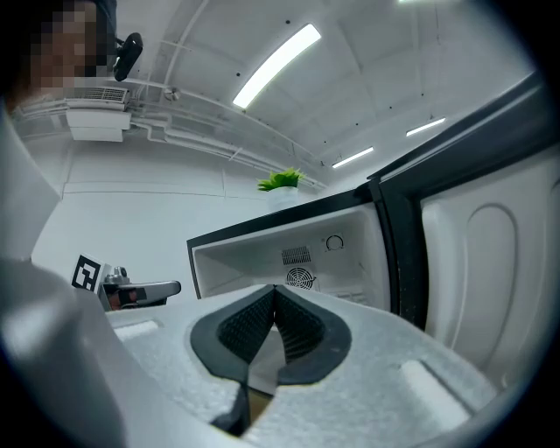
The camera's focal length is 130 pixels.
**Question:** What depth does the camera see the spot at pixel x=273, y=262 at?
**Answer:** 42.0 centimeters

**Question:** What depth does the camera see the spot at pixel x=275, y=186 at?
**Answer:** 36.4 centimeters

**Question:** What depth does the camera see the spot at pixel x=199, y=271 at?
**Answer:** 28.4 centimeters

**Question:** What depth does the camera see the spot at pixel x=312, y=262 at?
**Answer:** 36.8 centimeters

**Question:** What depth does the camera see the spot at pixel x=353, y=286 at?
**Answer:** 31.3 centimeters

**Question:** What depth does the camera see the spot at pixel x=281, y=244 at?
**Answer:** 41.0 centimeters

